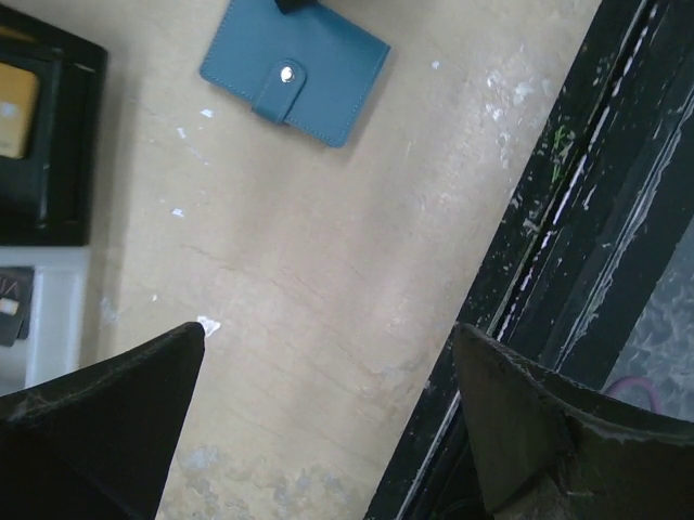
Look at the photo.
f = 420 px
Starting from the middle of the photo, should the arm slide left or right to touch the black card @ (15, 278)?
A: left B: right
A: left
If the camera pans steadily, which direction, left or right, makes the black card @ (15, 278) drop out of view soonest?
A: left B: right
B: right
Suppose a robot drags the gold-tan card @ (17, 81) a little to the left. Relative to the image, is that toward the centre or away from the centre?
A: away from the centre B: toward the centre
A: away from the centre
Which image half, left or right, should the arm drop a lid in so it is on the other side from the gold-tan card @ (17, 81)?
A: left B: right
B: right
